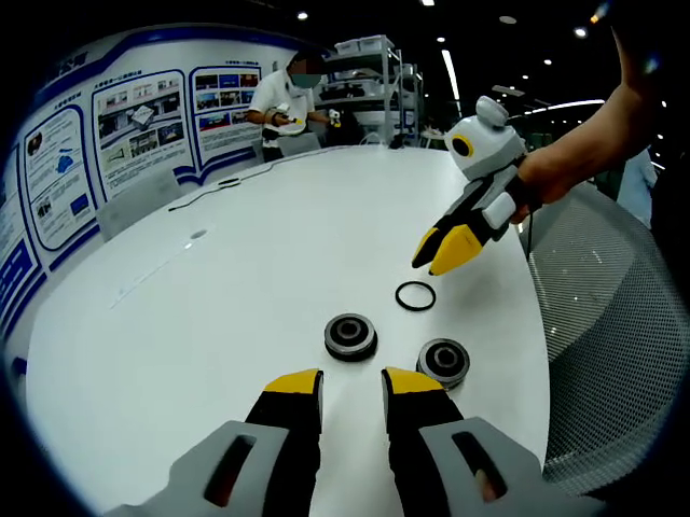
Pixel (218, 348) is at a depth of seven inches.
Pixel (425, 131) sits one hundred fifty-six inches from the camera.
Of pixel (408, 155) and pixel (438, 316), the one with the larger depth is pixel (408, 155).
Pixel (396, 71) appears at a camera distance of eighty-two inches.
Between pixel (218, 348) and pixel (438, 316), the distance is nine inches.
